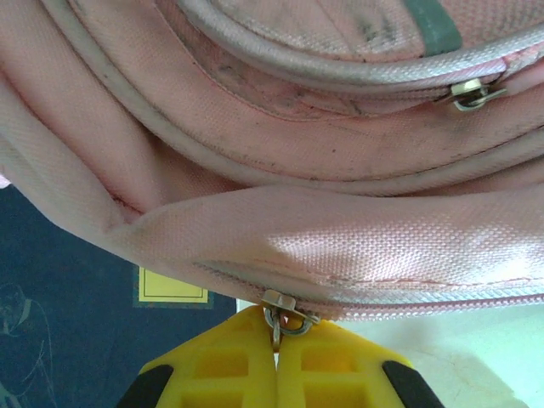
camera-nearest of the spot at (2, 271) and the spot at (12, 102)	The spot at (12, 102).
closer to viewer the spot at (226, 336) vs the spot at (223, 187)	The spot at (226, 336).
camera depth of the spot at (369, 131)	10.2 cm.
